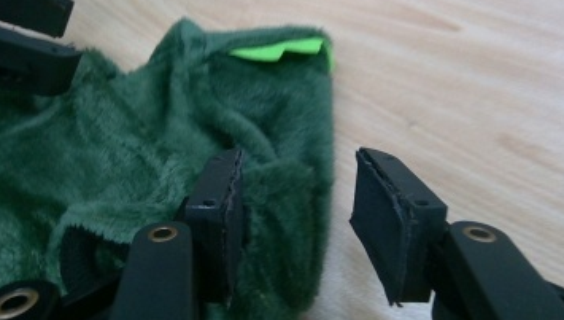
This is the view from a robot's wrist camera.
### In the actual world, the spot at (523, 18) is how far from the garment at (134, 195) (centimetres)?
That's roughly 19.8 cm.

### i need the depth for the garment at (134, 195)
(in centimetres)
The depth is 12.9 cm.

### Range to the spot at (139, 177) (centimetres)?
Roughly 13.1 cm from the viewpoint.

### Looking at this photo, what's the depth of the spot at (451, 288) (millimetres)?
Somewhere near 67 mm.

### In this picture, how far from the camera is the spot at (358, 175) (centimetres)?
The camera is 10.4 cm from the spot at (358, 175).

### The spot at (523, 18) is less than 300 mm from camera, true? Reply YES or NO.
YES

